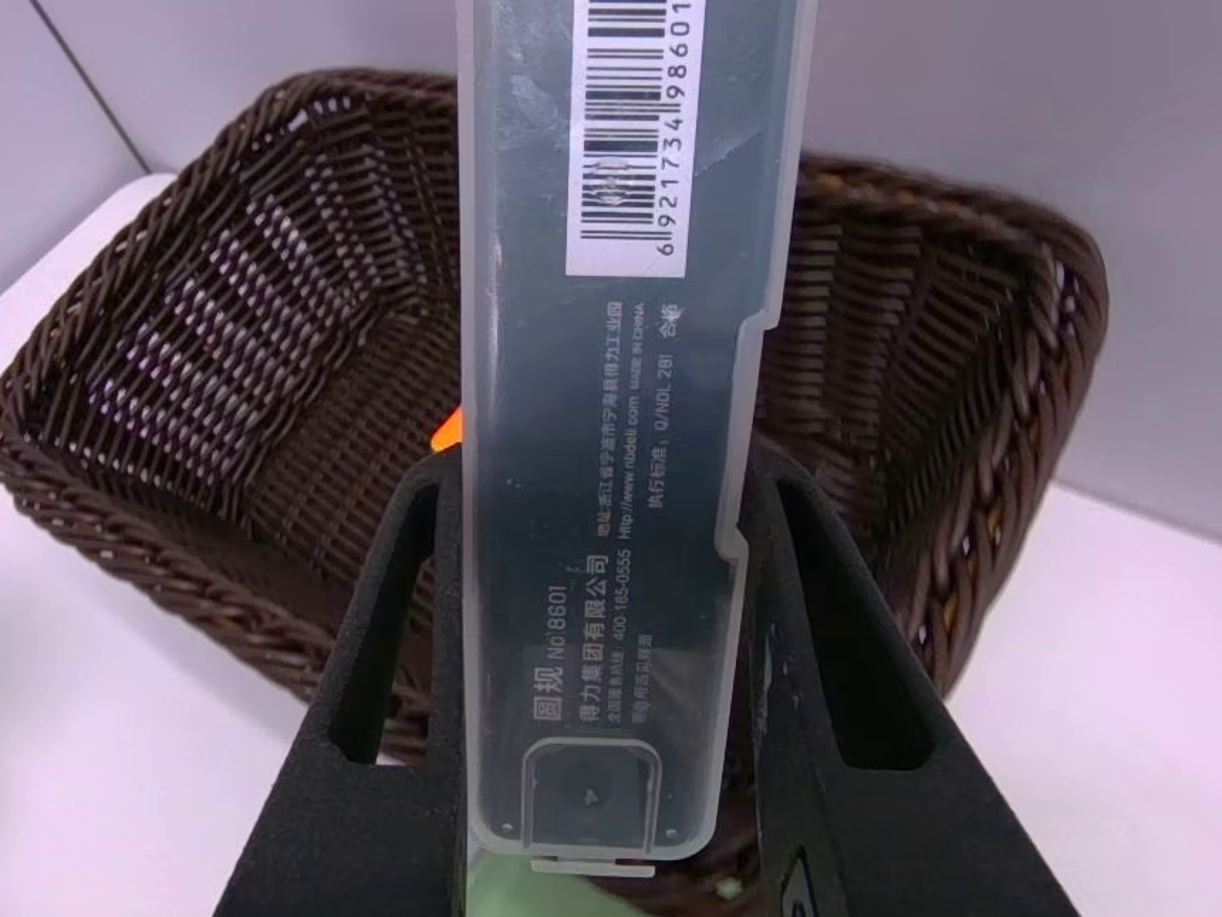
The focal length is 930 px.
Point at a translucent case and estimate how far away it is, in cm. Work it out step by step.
Position in the image: (621, 427)
Edge pixels: (468, 438), (748, 438)
Apparent size = 748 - 468 = 280 px
Actual size ≈ 3.1 cm
Depth = focal length * actual size / apparent size = 930 * 3.1 / 280 = 10.3 cm
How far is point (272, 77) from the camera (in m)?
0.425
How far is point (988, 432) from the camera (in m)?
0.206
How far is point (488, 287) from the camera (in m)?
0.097
